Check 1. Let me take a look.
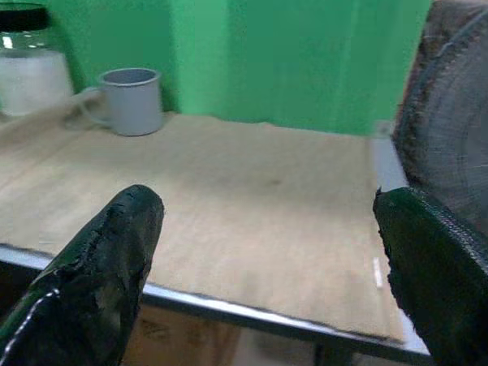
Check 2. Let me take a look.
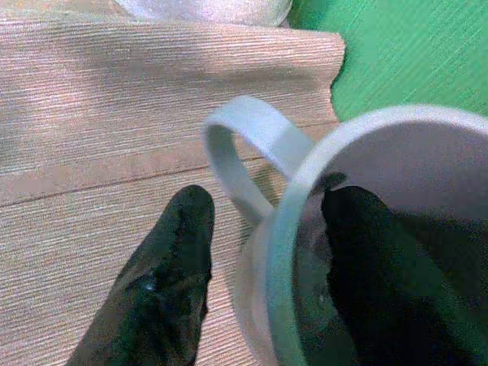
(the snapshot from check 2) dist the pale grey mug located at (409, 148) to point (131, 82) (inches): 5.3
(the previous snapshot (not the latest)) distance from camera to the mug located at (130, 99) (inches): 18.3
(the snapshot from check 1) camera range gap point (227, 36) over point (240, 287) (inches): 8.1
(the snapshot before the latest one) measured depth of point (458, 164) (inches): 21.6
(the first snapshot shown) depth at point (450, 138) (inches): 21.2
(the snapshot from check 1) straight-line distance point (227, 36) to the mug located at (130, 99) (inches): 6.6
